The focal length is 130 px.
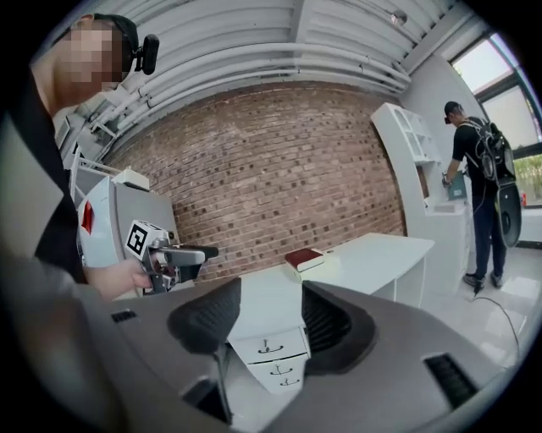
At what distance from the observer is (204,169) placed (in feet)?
3.12

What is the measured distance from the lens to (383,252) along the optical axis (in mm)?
611

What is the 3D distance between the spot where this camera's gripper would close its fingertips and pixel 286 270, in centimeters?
79.6

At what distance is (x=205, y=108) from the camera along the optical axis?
3.150 feet

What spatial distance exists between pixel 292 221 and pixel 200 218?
738 mm

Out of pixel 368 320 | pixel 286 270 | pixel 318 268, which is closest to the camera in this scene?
pixel 368 320

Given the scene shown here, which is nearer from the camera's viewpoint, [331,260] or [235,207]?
[331,260]

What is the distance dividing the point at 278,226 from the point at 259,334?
0.70m

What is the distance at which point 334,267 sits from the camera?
63.1cm

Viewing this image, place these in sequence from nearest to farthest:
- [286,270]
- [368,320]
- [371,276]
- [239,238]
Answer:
[368,320] < [371,276] < [286,270] < [239,238]

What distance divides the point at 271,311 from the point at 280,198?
29.70 inches

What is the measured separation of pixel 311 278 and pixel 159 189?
55.00 inches

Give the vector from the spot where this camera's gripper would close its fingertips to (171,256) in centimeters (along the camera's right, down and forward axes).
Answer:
(-17.9, 1.9, 8.7)

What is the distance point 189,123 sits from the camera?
949 millimetres

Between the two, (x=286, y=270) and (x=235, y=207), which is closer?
(x=286, y=270)

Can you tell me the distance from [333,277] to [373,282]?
0.640ft

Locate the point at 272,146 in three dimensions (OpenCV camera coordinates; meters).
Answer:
(-0.003, -0.593, 0.984)

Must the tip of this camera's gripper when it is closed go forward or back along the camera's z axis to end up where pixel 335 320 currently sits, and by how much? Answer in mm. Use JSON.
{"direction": "back", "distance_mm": 54}

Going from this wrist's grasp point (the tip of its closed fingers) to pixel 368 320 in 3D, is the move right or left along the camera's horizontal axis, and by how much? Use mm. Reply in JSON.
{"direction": "right", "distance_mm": 47}

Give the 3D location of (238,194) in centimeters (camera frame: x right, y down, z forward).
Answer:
(-26.6, -17.6, 96.3)

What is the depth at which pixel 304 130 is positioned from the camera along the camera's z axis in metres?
1.00

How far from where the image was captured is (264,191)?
975 millimetres

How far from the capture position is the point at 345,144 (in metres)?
1.02

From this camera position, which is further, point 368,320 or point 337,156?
point 337,156

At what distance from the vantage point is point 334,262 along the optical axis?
63.5 centimetres

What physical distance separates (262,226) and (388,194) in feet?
4.29

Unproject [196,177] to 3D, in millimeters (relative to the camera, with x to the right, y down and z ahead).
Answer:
(-640, -338, 946)
